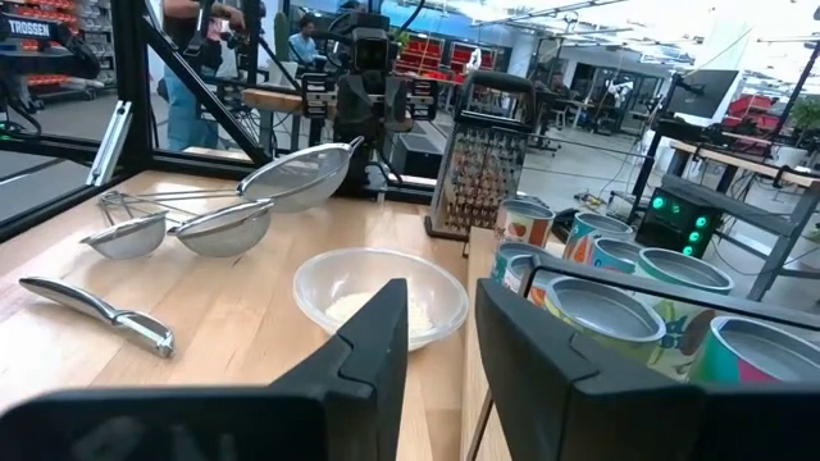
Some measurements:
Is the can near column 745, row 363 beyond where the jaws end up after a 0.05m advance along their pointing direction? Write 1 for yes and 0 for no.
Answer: 1
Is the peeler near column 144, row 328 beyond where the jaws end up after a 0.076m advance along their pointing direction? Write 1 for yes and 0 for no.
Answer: 1
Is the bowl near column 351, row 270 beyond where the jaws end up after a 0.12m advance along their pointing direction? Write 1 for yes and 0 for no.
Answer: 1
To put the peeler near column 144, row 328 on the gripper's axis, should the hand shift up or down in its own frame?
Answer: It's down in the gripper's frame.
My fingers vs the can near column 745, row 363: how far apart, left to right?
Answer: 15.6cm right.
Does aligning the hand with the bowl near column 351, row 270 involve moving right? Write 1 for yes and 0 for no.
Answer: 0
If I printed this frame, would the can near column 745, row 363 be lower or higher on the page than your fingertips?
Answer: The can near column 745, row 363 is lower in the frame.
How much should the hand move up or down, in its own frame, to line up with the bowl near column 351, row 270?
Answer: It's 13.3cm down.
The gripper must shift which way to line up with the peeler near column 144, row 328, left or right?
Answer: Left, judging by the image.
